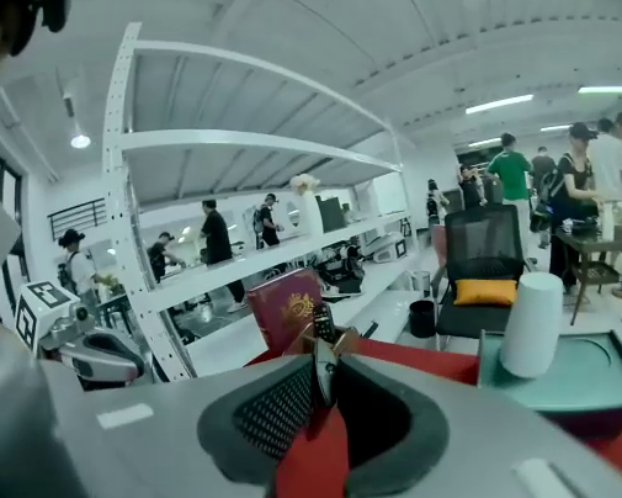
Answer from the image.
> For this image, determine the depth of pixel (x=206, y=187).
approx. 0.962 m
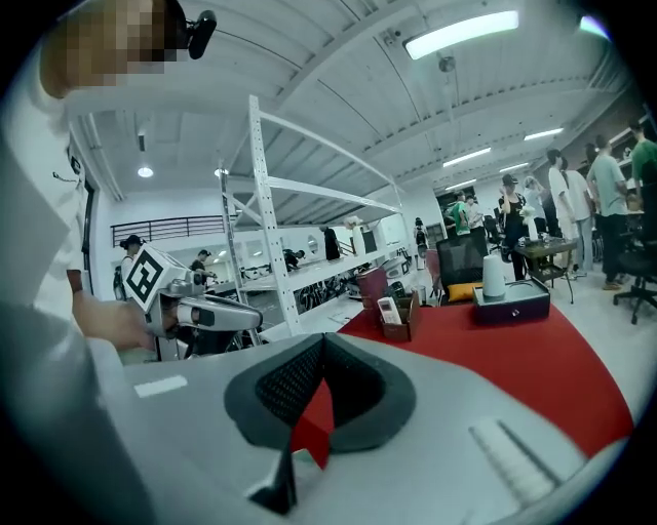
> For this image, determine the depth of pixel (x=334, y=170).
approx. 1.372 m
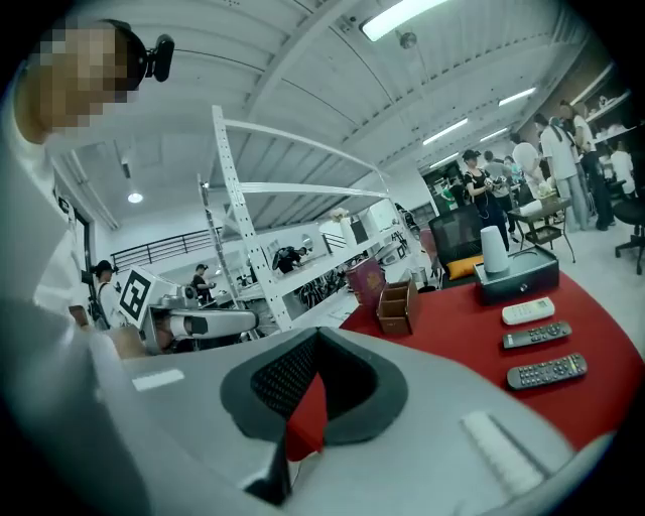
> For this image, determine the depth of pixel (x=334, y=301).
approx. 1.227 m
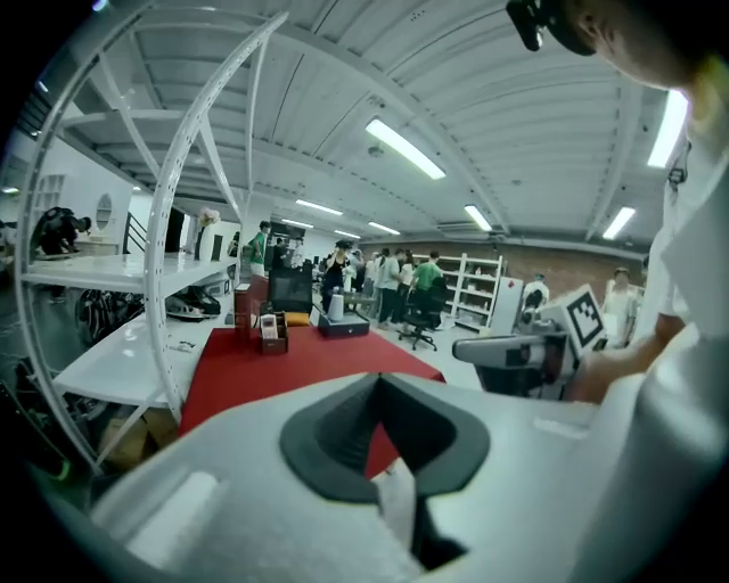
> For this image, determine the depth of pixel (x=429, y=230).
approx. 5.090 m
